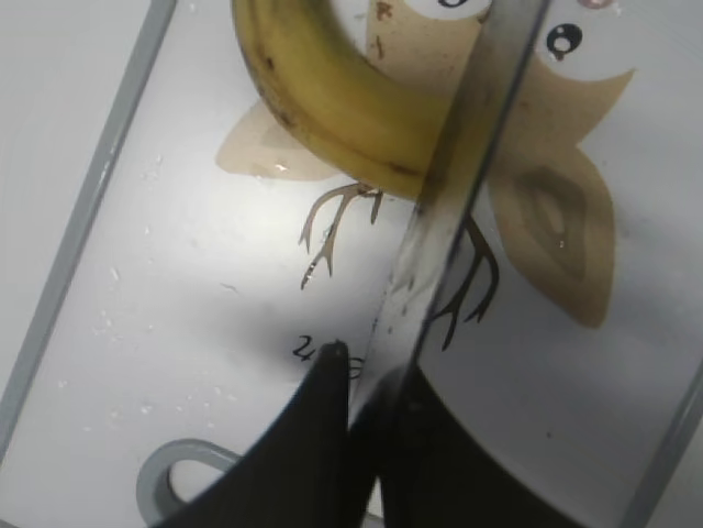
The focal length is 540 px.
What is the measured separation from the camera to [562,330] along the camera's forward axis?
18.5 cm

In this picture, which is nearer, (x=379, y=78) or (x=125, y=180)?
(x=379, y=78)

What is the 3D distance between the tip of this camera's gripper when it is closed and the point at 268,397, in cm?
8.2

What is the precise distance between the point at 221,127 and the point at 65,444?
0.129 meters

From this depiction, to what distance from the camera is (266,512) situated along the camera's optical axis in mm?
63

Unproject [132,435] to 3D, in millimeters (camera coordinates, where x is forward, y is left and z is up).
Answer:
(196, 80, -68)

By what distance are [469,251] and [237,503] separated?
5.23 inches

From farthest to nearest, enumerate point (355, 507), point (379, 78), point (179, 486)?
point (179, 486) → point (379, 78) → point (355, 507)

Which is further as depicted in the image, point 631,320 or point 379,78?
point 631,320

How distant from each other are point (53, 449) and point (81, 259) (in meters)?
0.071

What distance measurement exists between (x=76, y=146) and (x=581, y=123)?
17.1 cm

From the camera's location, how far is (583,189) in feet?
0.589

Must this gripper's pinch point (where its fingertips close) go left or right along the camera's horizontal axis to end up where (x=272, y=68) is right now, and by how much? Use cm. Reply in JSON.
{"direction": "left", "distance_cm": 2.5}

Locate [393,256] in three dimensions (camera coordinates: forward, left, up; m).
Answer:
(0.185, -0.013, -0.003)

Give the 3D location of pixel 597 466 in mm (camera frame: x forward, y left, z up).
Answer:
(190, -84, -77)

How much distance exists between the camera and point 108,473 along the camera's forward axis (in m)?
0.198

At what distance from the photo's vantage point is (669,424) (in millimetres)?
187

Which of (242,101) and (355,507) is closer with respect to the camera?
(355,507)

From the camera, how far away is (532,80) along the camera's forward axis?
177 mm

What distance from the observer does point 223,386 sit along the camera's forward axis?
19.3 cm

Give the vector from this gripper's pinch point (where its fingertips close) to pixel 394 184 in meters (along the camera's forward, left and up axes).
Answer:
(0.038, -0.010, 0.051)

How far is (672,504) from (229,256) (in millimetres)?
179

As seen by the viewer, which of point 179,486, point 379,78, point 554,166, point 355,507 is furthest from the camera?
point 179,486

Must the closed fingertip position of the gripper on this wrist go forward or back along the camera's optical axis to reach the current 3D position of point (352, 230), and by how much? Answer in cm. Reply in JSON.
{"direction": "forward", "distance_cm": 6.4}

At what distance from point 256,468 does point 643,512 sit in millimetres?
177

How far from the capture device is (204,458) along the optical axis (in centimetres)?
19.7

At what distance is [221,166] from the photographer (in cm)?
18.4
